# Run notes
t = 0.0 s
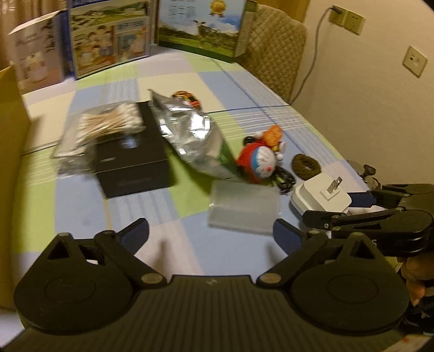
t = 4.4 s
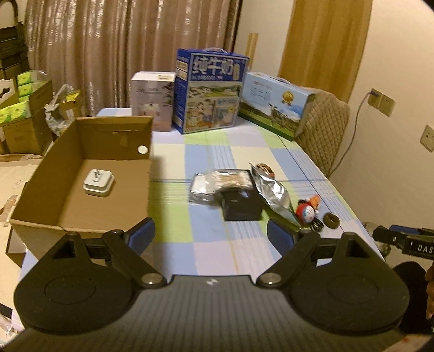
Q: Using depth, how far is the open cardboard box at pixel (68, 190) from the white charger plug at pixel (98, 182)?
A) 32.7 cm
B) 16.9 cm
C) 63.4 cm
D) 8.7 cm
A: D
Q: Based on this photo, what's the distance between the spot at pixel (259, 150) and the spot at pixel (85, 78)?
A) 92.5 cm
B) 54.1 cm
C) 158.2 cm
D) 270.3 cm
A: C
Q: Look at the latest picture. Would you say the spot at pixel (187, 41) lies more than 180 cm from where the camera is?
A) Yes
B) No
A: B
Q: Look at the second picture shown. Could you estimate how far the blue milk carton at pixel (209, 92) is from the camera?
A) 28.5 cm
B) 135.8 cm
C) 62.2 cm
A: C
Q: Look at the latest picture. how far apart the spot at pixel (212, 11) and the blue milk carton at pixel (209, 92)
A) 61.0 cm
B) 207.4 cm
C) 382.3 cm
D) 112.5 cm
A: D
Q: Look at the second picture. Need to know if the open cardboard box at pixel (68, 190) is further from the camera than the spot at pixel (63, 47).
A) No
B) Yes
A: A
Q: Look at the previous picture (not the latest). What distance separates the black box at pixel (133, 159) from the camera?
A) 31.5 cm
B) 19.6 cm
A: B
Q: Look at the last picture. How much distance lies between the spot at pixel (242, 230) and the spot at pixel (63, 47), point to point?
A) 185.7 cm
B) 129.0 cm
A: A
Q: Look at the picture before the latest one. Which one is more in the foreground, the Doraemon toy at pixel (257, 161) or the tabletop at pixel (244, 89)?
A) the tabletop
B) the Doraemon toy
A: B
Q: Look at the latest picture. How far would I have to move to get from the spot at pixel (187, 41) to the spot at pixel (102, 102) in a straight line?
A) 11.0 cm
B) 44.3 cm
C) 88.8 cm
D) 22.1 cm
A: C
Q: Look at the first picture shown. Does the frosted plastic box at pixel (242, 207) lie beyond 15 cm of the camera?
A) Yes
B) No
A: A
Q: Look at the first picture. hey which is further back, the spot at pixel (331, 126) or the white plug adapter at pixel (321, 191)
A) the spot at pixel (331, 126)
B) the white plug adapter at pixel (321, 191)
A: A
